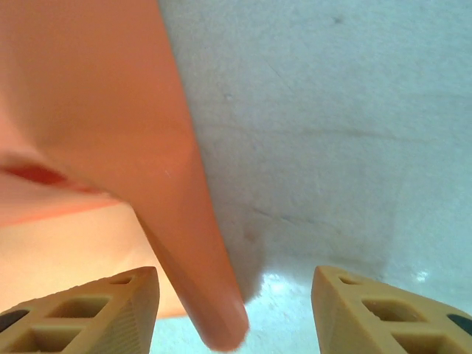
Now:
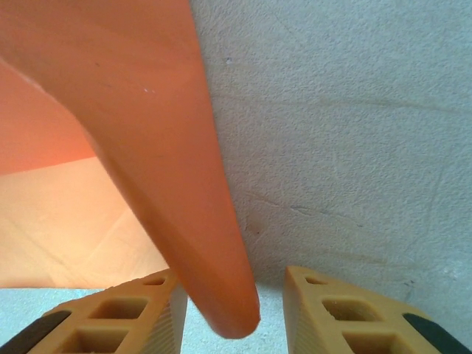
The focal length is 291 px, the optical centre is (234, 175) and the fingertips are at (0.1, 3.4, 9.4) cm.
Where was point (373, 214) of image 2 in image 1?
[348, 221]
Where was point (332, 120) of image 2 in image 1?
[313, 146]
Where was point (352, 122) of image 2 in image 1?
[329, 148]
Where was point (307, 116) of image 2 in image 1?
[294, 142]
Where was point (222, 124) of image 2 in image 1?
[223, 150]
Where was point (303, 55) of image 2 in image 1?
[290, 94]
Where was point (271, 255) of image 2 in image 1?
[264, 260]
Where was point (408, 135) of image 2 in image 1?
[373, 158]
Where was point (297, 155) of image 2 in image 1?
[286, 174]
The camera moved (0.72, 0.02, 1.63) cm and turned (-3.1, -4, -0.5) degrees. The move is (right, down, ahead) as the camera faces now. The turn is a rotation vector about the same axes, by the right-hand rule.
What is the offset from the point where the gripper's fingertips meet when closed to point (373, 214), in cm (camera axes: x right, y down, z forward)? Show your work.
Match in image 1: (348, 221)
Lens distortion: small
Without the rotation = (348, 221) rotated by (3.1, 4, 0.5) degrees = (371, 207)
Disparity in y = 207 - 214 = -7 px, too small to triangulate
Estimated depth ≈ 8.1 cm
Right of the camera = (x - centre x) · depth / focal length = (373 - 234) · 8.1 / 291 = 3.9 cm
Down from the camera = (y - centre y) · depth / focal length = (214 - 175) · 8.1 / 291 = 1.1 cm
From the fingertips = (right, down, depth) - fingertips = (3.9, 1.1, 8.1) - (0.1, 3.4, 9.4) = (3.8, -2.3, -1.3) cm
Would closing now pinch that exact spot? no
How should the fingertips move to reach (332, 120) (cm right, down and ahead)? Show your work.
Match in image 1: (313, 146)
Lens distortion: small
Without the rotation = (313, 146) rotated by (3.1, 4, 0.5) degrees = (336, 130)
Disparity in y = 130 - 120 = 10 px
Pixels from centre = 130 - 175 = -45 px
Depth = (focal length · move down - pixels from centre · move ahead) / disparity = (291 · 0.02 - (-45) · 1.63) / 10 = (5.82 - (-73.35)) / 10 = 79.17 / 10 = 7.9 cm
Right of the camera = (x - centre x) · depth / focal length = (332 - 234) · 7.9 / 291 = 2.7 cm
Down from the camera = (y - centre y) · depth / focal length = (120 - 175) · 7.9 / 291 = -1.5 cm
From the fingertips = (right, down, depth) - fingertips = (2.7, -1.5, 7.9) - (0.1, 3.4, 9.4) = (2.6, -4.9, -1.5) cm
Would closing now pinch that exact spot? no
